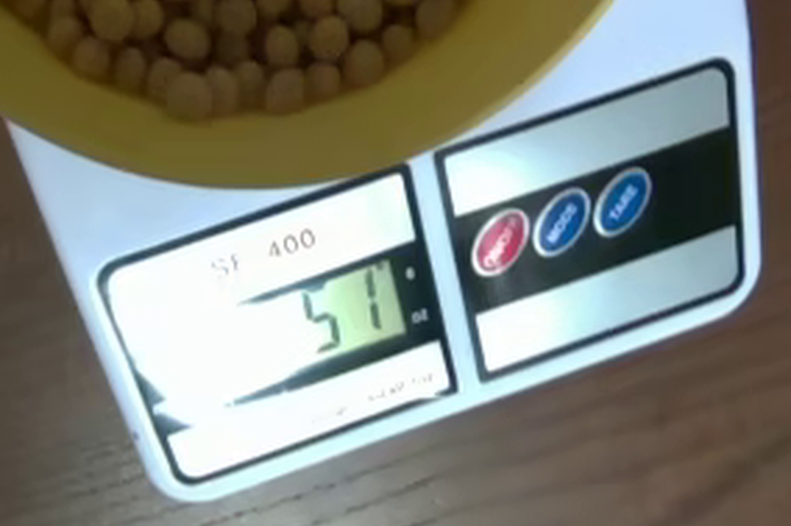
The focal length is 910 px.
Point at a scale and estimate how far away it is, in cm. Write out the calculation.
Location: (316, 318)
Edge pixels: (89, 333), (750, 73)
Apparent size = sqrt((750 - 89)^2 + (333 - 73)^2) = 710 px
Actual size ≈ 15.1 cm
Depth = focal length * actual size / apparent size = 910 * 15.1 / 710 = 19.4 cm
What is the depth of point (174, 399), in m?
0.196
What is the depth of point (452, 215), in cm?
19.2
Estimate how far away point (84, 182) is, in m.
0.176
